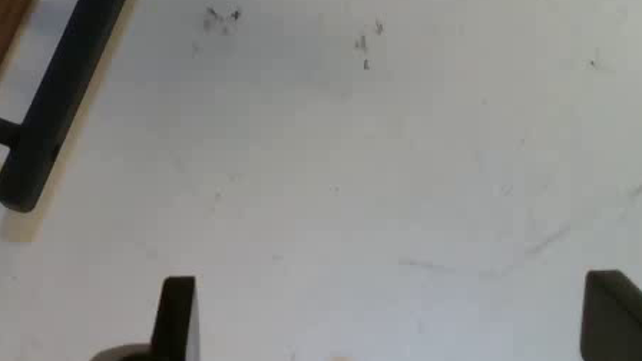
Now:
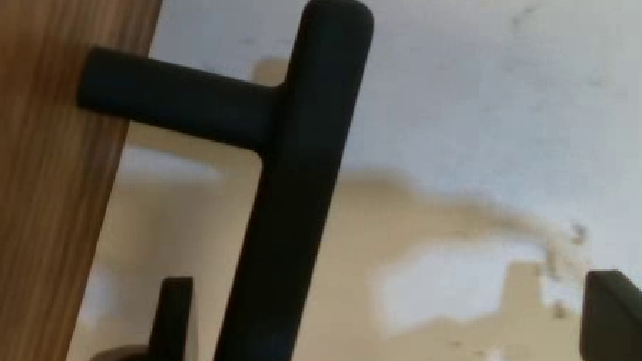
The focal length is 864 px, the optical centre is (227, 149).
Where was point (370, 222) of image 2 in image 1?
[268, 15]
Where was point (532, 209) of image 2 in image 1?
[355, 14]
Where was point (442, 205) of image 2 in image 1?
[307, 9]
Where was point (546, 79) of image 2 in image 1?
out of view
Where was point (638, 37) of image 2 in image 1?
out of view
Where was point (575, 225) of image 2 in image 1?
[376, 24]
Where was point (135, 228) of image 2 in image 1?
[137, 8]
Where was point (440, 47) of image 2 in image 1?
out of view
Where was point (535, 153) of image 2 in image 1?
out of view
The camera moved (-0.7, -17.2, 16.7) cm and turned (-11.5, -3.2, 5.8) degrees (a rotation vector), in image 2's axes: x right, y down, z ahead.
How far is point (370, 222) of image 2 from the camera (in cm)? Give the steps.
Match in image 1: (268, 15)
Lens distortion: small
Corrected for the turn = (268, 15) rotated by (11.5, 3.2, -5.8) degrees = (296, -178)
Shift in y = -178 - 222 = -400 px
Pixels from centre = -178 - 149 = -327 px
Depth = (focal length * move down - pixels from centre * move ahead) / shift = (864 * (-17.2) - (-327) * 16.7) / (-400) = (-14860.8 - (-5460.9)) / (-400) = -9399.9 / (-400) = 23.5 cm
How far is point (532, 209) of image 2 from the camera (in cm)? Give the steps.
Match in image 1: (355, 14)
Lens distortion: small
Corrected for the turn = (355, 14) rotated by (11.5, 3.2, -5.8) degrees = (389, -190)
Shift in y = -190 - 209 = -399 px
Pixels from centre = -190 - 149 = -339 px
Depth = (focal length * move down - pixels from centre * move ahead) / shift = (864 * (-17.2) - (-339) * 16.7) / (-399) = (-14860.8 - (-5661.3)) / (-399) = -9199.5 / (-399) = 23.1 cm
